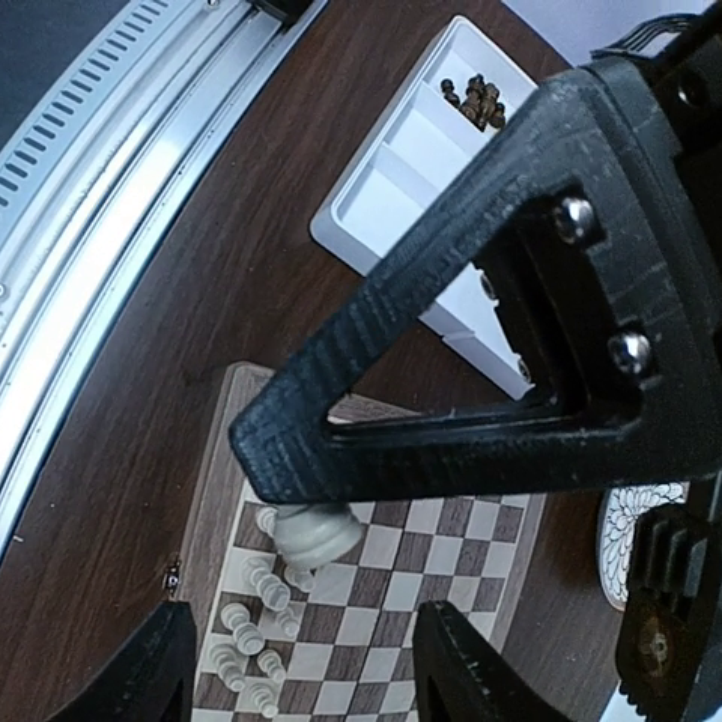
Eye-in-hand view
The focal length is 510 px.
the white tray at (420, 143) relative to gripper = right 10.0 cm / up 9.3 cm / forward 36.9 cm
